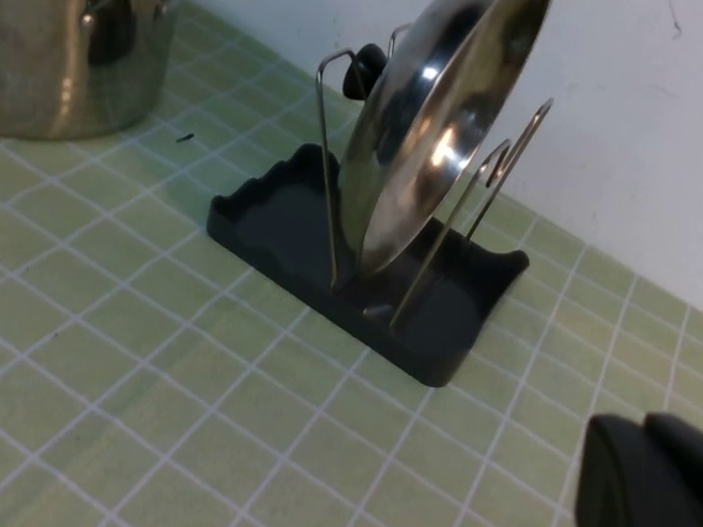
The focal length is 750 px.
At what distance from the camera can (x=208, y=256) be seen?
48.8cm

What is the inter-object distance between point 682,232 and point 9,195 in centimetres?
50.1

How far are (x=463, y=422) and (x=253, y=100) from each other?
0.339 meters

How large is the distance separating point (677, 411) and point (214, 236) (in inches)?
13.51

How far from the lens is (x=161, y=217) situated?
49.9cm

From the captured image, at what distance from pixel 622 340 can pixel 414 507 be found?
0.816 ft

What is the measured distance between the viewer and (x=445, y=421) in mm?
452

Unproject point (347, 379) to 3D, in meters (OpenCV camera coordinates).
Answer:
(-0.002, 0.070, 0.450)

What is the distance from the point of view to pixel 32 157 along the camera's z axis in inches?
19.70

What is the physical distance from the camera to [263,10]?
2.431 ft

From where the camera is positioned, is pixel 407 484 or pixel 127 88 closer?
pixel 407 484

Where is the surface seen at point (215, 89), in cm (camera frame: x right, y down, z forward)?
(-11.6, -14.8, 63.8)

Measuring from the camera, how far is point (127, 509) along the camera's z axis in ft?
1.154

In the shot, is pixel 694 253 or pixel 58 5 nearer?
pixel 58 5

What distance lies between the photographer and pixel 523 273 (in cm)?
58.5

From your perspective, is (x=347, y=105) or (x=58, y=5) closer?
(x=58, y=5)

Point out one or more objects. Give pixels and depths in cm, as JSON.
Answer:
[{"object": "rack", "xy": [293, 235], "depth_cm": 52.8}]

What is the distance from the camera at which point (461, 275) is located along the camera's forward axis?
1.836ft
